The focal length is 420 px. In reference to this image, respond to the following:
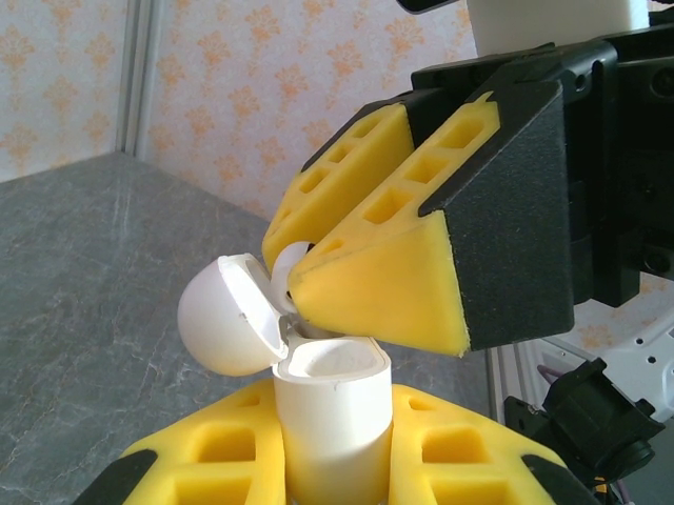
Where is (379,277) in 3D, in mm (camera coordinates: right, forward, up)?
(10, 86, -5)

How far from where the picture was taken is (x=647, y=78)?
0.289ft

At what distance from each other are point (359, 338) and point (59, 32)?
0.692 metres

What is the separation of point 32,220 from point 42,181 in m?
0.105

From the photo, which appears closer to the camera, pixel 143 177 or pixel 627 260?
pixel 627 260

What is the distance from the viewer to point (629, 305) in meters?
0.656

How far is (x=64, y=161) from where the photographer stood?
672 millimetres

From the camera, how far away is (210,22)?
0.657m

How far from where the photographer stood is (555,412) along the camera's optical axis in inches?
15.41

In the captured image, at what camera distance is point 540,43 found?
0.122 m

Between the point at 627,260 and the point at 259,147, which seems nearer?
the point at 627,260

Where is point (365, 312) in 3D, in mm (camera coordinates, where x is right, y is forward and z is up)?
(8, 92, -13)

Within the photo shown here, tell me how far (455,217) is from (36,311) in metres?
0.457

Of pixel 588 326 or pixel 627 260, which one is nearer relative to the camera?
pixel 627 260

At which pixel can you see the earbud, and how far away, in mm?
(290, 263), 104 mm

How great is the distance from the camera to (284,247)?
11.5 cm

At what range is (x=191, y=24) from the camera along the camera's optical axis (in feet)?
2.188

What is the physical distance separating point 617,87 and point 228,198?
742mm

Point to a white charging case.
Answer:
(332, 405)
